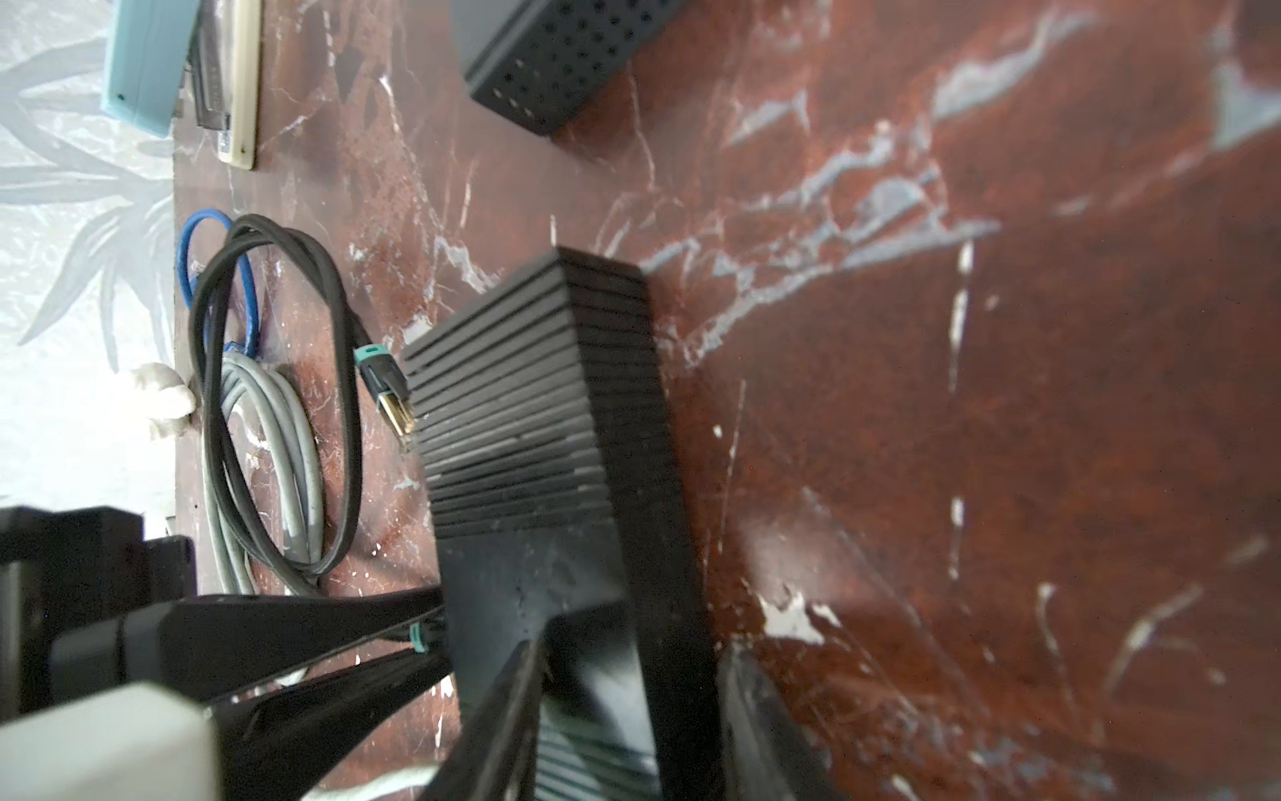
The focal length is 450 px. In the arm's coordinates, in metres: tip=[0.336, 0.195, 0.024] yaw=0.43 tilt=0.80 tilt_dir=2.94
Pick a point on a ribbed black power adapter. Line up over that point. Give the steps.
Ribbed black power adapter: pixel (540, 407)
Where the gripper would land: (619, 662)
Error right in the image ~ -0.011 m
Error up in the image ~ 0.050 m
Image right, in the arm's axes = (cos(yaw), sin(yaw)) = (cos(0.43), sin(0.43)) = (0.909, 0.417)
Image up, in the arm's axes = (-sin(yaw), cos(yaw)) = (-0.417, 0.909)
Move = error right * image right + error up * image up = -0.011 * (0.909, 0.417) + 0.050 * (-0.417, 0.909) = (-0.031, 0.041) m
New position = tip + move = (0.336, 0.195) + (-0.031, 0.041) = (0.305, 0.236) m
Distance to move = sqrt((-0.031)**2 + 0.041**2) = 0.051 m
Lined up before moving (within 0.02 m)? 0.051 >= 0.02, so no
